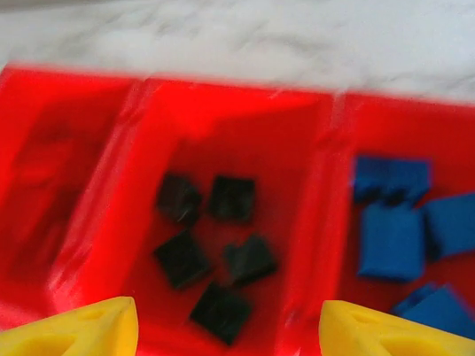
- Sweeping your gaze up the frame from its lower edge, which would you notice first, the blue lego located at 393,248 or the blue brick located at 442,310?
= the blue brick
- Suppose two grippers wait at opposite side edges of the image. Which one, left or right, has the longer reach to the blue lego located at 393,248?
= left
